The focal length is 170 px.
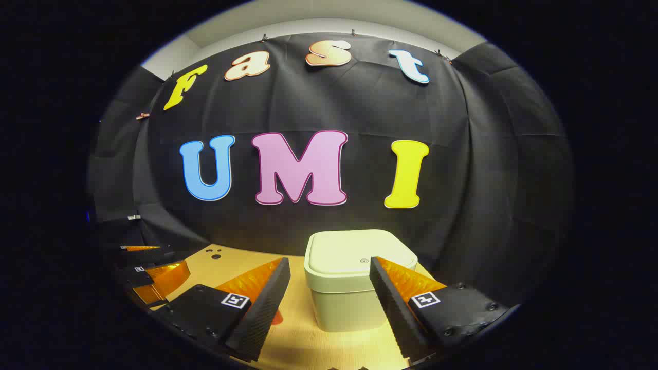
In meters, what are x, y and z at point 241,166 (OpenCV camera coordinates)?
(-0.333, -0.104, 0.565)

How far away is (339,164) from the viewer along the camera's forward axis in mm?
565

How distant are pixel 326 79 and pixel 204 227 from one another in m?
0.948

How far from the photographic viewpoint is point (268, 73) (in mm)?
467

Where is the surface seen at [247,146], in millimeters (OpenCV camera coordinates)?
(-306, -187, 544)

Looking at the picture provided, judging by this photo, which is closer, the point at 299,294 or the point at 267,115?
the point at 299,294

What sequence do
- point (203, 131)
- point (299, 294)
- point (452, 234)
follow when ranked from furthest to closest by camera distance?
point (452, 234), point (203, 131), point (299, 294)

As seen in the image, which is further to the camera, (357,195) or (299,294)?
(357,195)

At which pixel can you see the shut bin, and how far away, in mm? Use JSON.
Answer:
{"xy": [354, 277], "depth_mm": 208}

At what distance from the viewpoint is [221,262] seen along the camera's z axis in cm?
57.2

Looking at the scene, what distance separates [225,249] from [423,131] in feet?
3.672

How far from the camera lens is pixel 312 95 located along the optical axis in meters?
0.507

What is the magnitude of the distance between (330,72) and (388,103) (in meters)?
0.263

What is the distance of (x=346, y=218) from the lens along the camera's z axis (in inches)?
24.86

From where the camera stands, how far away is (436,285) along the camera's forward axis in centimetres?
7.5

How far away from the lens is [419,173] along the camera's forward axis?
0.575 m

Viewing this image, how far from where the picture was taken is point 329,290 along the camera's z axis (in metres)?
0.209

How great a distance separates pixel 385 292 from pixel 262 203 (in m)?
0.606
